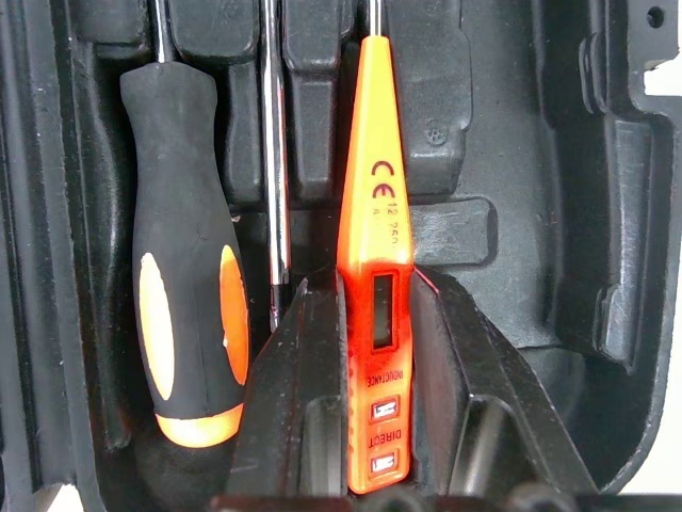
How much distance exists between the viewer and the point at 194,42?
0.278 feet

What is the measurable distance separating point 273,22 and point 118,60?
3.2cm

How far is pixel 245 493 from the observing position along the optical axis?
0.05 m

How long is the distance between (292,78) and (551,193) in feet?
0.24

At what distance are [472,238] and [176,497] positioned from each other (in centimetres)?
9.5

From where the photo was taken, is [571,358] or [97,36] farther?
[571,358]

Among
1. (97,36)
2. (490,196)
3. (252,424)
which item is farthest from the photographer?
(490,196)

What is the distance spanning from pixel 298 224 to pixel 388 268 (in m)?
0.02

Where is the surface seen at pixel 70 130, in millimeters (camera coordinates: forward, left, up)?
(80, 52, 24)

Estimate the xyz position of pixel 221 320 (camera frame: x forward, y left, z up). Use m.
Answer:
(0.086, 0.024, -0.013)

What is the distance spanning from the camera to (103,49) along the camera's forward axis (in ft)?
0.27

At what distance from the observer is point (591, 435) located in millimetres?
109

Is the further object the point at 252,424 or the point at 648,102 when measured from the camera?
the point at 648,102

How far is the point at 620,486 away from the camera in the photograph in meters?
0.10

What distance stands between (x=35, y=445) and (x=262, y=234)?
61mm

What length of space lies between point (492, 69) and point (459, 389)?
3.40 inches

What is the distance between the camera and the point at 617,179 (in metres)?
0.10

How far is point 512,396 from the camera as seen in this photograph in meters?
0.06

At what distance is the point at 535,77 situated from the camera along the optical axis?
0.11 metres

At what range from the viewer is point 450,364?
0.216 feet

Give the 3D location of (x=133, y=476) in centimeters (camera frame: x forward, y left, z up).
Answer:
(9.1, 4.5, -4.8)

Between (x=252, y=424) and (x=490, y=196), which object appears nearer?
(x=252, y=424)

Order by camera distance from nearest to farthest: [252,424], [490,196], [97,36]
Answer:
[252,424]
[97,36]
[490,196]
